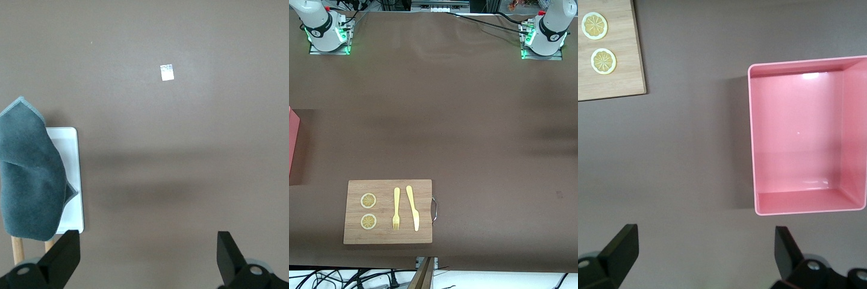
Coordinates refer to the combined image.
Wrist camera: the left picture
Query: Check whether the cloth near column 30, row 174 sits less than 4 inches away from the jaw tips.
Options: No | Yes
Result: No
